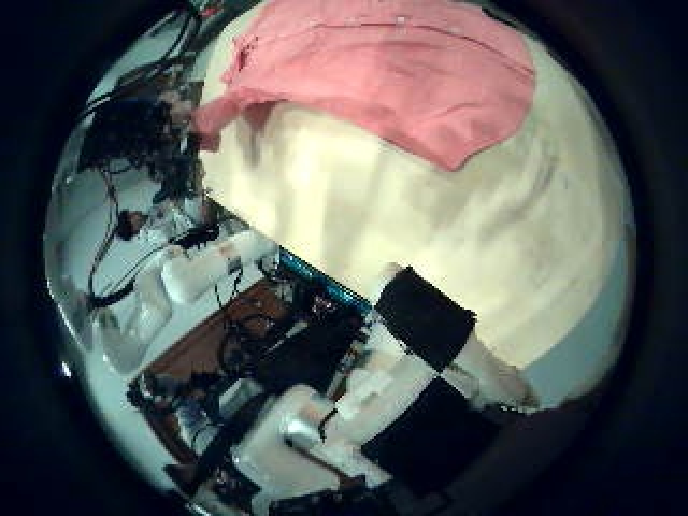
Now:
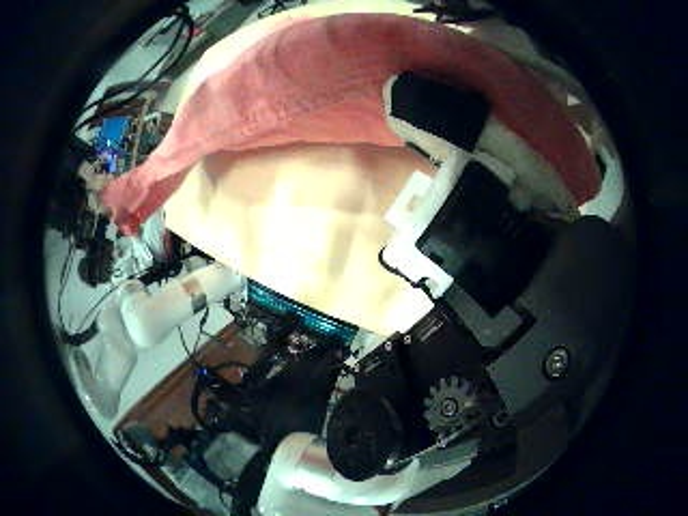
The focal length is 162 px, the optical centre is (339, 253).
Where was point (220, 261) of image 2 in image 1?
[254, 228]
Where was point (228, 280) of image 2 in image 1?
[262, 246]
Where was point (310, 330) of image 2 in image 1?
[332, 296]
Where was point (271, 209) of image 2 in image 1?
[302, 186]
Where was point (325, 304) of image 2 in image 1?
[346, 278]
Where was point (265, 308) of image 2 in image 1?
[294, 271]
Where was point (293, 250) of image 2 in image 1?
[320, 226]
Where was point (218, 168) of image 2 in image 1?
[250, 143]
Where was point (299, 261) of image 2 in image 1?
[326, 236]
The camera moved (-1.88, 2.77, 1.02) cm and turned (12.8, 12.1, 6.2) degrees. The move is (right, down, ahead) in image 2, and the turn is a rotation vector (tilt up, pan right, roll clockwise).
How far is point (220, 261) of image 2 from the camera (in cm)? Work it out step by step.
Match in image 1: (254, 228)
Lens distortion: too large to triangulate
Depth by eye ≈ 36.0 cm
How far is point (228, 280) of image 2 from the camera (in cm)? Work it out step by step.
Match in image 1: (262, 246)
Lens distortion: too large to triangulate
Depth by eye ≈ 36.4 cm
